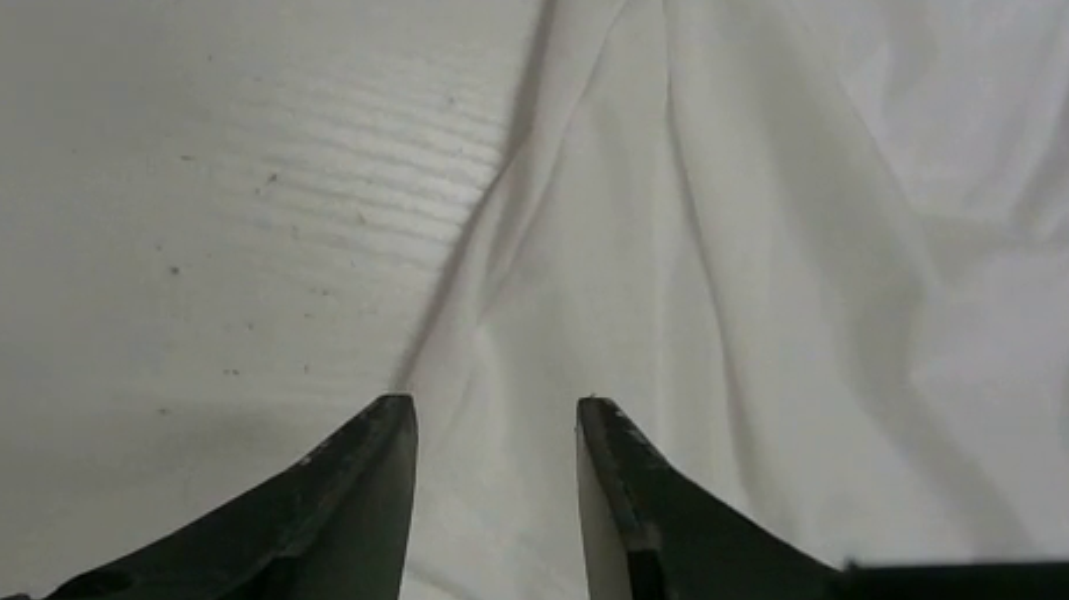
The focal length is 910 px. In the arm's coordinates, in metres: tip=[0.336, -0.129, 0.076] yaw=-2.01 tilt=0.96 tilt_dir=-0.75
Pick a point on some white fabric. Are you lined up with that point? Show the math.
White fabric: at (886, 194)
Where the gripper would land, going straight down: (385, 394)
Gap right in the image ≈ 0.149 m
Gap up in the image ≈ 0.055 m
Image right, in the arm's axes = (cos(yaw), sin(yaw)) = (cos(-2.01), sin(-2.01)) = (-0.425, -0.905)
Image up, in the arm's axes = (-sin(yaw), cos(yaw)) = (0.905, -0.425)
Move = gap right × image right + gap up × image up = 0.149 × (-0.425, -0.905) + 0.055 × (0.905, -0.425) = (-0.014, -0.158) m
Target = tip + move = (0.336, -0.129) + (-0.014, -0.158) = (0.322, -0.287) m
Distance to move = √((-0.014)² + (-0.158)²) = 0.159 m
Lined up (within 0.02 m)? 0.159 ≥ 0.02, so no
